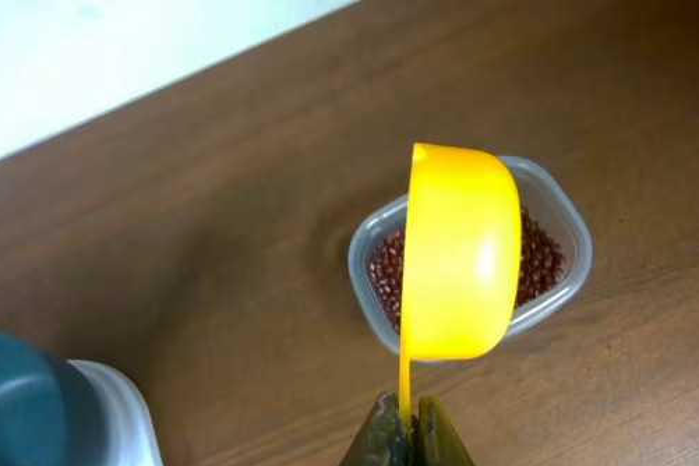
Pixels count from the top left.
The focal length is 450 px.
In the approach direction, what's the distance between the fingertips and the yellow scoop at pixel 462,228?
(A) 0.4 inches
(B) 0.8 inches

B

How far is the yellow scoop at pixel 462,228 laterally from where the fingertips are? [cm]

1.1 centimetres right

